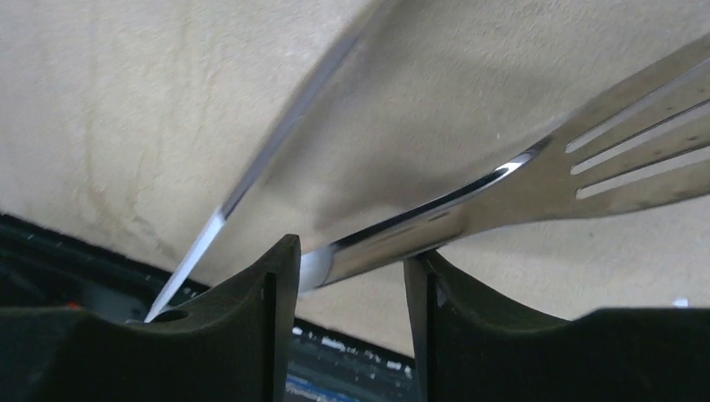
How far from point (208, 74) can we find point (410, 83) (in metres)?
0.068

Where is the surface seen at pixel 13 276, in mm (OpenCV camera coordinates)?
(-212, 47, 238)

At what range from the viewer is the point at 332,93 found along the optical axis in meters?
0.123

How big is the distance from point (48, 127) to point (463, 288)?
7.39 inches

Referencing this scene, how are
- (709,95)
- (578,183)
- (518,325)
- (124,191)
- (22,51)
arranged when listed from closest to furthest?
(518,325) → (709,95) → (578,183) → (22,51) → (124,191)

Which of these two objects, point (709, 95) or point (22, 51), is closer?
point (709, 95)

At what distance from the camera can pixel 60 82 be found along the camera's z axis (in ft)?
0.496

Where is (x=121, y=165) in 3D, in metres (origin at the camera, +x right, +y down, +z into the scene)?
(-0.105, -0.016, 0.173)

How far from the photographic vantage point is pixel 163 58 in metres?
0.131

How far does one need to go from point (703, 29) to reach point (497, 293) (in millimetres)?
77

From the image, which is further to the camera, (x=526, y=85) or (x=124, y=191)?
(x=124, y=191)

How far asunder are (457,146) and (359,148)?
33 millimetres

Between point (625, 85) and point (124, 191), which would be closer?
point (625, 85)

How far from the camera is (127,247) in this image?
21.7 cm

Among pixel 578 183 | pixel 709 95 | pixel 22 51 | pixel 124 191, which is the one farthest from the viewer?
pixel 124 191

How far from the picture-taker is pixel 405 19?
104 millimetres

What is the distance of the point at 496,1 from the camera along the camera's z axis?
95 millimetres

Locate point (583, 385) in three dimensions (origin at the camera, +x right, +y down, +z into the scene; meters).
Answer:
(0.023, 0.019, 0.039)

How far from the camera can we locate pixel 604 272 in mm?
139

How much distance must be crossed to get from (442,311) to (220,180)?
0.112m

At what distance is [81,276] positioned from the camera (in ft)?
0.762

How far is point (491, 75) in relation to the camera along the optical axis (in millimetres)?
107

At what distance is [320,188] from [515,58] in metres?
0.081
